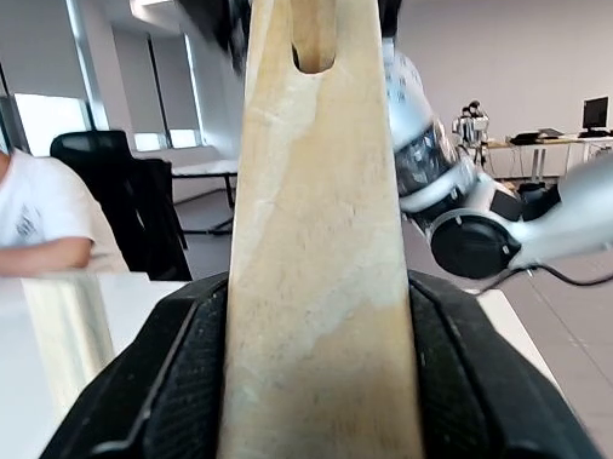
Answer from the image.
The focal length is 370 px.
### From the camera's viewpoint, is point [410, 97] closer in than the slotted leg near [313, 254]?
No

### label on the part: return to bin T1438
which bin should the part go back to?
it should go back to bin T1438.

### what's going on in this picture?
a gripper is holding a pale piece of wood up close to the camera in a bright room, with a robot arm and some furniture behind it.

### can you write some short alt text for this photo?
close-up from a gripper camera in a workspace with desks and large windows.

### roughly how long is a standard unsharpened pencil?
about 19 cm

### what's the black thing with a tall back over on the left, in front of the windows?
an office chair

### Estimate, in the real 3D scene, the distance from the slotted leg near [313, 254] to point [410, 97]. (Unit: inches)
9.2

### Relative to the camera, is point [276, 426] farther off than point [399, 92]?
No

